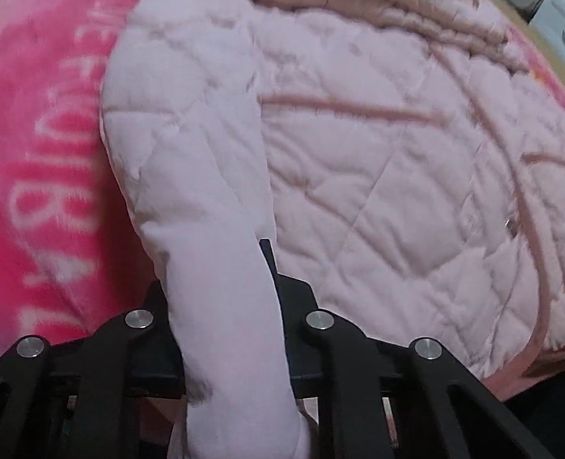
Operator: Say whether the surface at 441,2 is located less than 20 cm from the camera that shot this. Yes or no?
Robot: No
